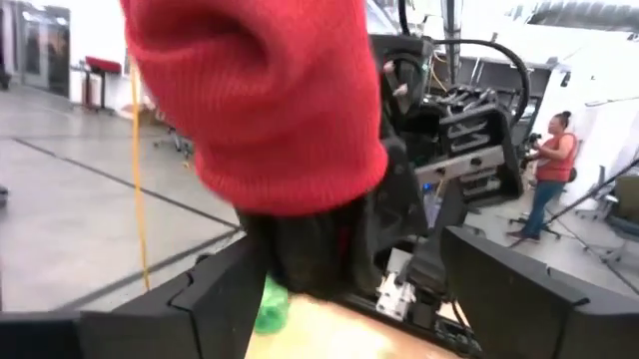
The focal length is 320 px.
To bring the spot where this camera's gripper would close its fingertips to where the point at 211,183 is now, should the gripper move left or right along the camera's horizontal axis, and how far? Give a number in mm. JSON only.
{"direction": "left", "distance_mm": 44}

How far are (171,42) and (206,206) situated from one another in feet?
11.16

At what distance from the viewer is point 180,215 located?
2.98 meters

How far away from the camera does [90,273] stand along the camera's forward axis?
1.90m

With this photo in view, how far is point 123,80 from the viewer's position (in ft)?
19.32

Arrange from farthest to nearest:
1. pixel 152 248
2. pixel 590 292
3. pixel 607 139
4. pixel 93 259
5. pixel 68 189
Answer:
pixel 607 139, pixel 68 189, pixel 152 248, pixel 93 259, pixel 590 292

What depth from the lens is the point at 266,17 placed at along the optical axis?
0.07 meters

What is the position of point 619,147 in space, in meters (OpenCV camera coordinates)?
(4.004, -0.476, 4.304)

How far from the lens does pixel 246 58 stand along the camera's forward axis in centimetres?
8.1

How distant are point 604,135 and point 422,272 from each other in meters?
5.35

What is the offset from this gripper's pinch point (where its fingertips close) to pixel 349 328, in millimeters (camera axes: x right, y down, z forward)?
(39, 241, 462)

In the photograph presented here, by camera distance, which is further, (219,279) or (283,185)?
(283,185)

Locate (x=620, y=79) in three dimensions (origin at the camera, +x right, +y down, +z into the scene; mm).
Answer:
(3912, -1353, 4196)

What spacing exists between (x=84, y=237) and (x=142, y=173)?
5.706 ft

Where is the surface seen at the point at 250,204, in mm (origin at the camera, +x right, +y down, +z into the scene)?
(-22, 7, 100)

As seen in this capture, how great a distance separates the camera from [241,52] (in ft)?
0.26

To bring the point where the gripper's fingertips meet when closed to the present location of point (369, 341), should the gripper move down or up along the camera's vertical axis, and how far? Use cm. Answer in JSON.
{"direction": "down", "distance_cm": 25.2}

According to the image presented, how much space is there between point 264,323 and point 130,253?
207.1cm

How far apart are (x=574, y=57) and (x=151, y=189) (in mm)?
5660

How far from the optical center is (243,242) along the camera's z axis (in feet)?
0.30

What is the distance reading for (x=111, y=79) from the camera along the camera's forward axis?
231.07 inches

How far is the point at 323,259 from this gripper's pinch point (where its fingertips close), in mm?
14

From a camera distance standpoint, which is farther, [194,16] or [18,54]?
[18,54]

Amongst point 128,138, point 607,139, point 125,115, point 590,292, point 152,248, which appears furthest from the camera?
point 125,115

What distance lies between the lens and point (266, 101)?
83 mm

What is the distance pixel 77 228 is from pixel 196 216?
91.9 cm
